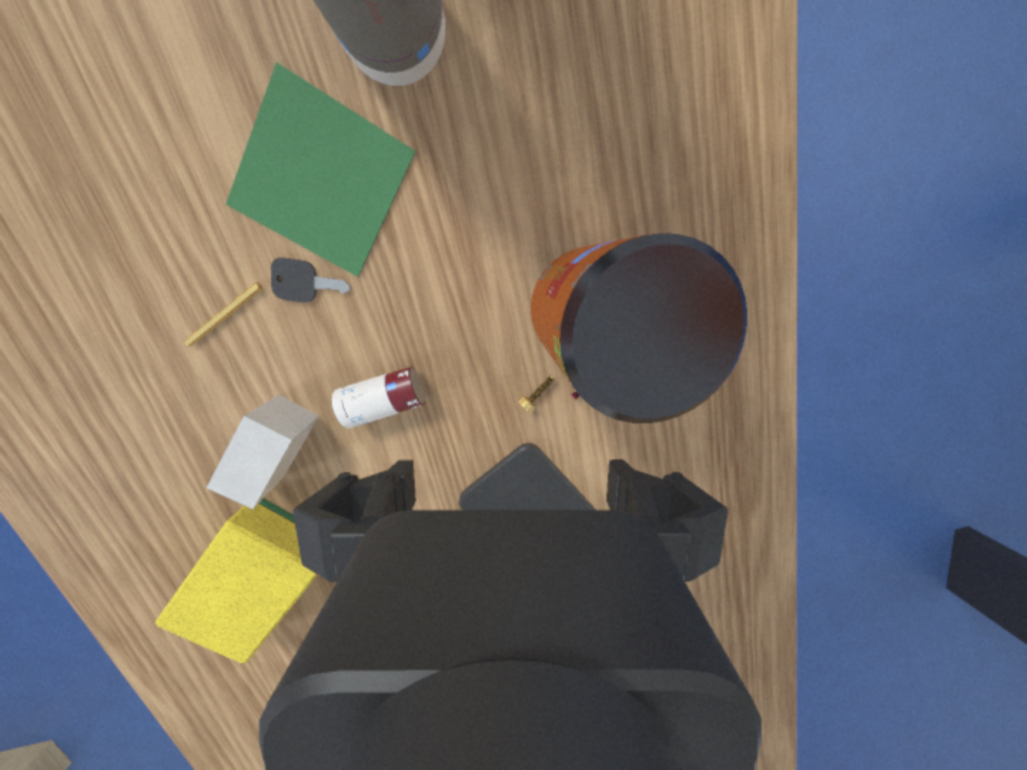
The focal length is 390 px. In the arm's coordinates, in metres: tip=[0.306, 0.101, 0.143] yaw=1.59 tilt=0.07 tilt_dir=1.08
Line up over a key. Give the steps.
Key: pixel (300, 280)
Spot straight below the gripper: (502, 403)
Offset right in the image: about -0.120 m
Offset up in the image: about 0.082 m
Image right, in the arm's axes = (cos(yaw), sin(yaw)) = (cos(1.59), sin(1.59)) = (-0.019, 1.000)
Image up, in the arm's axes = (-sin(yaw), cos(yaw)) = (-1.000, -0.019)
Move = offset right * image right + offset up * image up = -0.120 * (-0.019, 1.000) + 0.082 * (-1.000, -0.019) = (-0.080, -0.122) m
New position = tip + move = (0.306, 0.101) + (-0.080, -0.122) = (0.226, -0.021) m
Distance to move = sqrt((-0.080)^2 + (-0.122)^2) = 0.146 m
Lined up to begin with (within 0.02 m)? 0.146 >= 0.02, so no
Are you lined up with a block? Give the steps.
Block: pixel (261, 451)
Spot straight below the gripper: (502, 403)
Offset right in the image: about -0.141 m
Offset up in the image: about -0.012 m
Image right, in the arm's axes = (cos(yaw), sin(yaw)) = (cos(1.59), sin(1.59)) = (-0.019, 1.000)
Image up, in the arm's axes = (-sin(yaw), cos(yaw)) = (-1.000, -0.019)
Move = offset right * image right + offset up * image up = -0.141 * (-0.019, 1.000) + (-0.012) * (-1.000, -0.019) = (0.015, -0.141) m
New position = tip + move = (0.306, 0.101) + (0.015, -0.141) = (0.321, -0.040) m
Distance to move = sqrt(0.015^2 + (-0.141)^2) = 0.142 m
Lined up (within 0.02 m)? 0.142 >= 0.02, so no
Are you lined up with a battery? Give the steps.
Battery: pixel (378, 397)
Spot straight below the gripper: (502, 403)
Offset right in the image: about -0.076 m
Offset up in the image: about 0.015 m
Image right, in the arm's axes = (cos(yaw), sin(yaw)) = (cos(1.59), sin(1.59)) = (-0.019, 1.000)
Image up, in the arm's axes = (-sin(yaw), cos(yaw)) = (-1.000, -0.019)
Move = offset right * image right + offset up * image up = -0.076 * (-0.019, 1.000) + 0.015 * (-1.000, -0.019) = (-0.014, -0.076) m
New position = tip + move = (0.306, 0.101) + (-0.014, -0.076) = (0.292, 0.025) m
Distance to move = sqrt((-0.014)^2 + (-0.076)^2) = 0.077 m
Lined up (within 0.02 m)? 0.077 >= 0.02, so no
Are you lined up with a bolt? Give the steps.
Bolt: pixel (535, 395)
Spot straight below the gripper: (502, 403)
Offset right in the image: about 0.022 m
Offset up in the image: about 0.009 m
Image right, in the arm's axes = (cos(yaw), sin(yaw)) = (cos(1.59), sin(1.59)) = (-0.019, 1.000)
Image up, in the arm's axes = (-sin(yaw), cos(yaw)) = (-1.000, -0.019)
Move = offset right * image right + offset up * image up = 0.022 * (-0.019, 1.000) + 0.009 * (-1.000, -0.019) = (-0.009, 0.022) m
New position = tip + move = (0.306, 0.101) + (-0.009, 0.022) = (0.297, 0.123) m
Distance to move = sqrt((-0.009)^2 + 0.022^2) = 0.024 m
Lined up (within 0.02 m)? 0.024 >= 0.02, so no
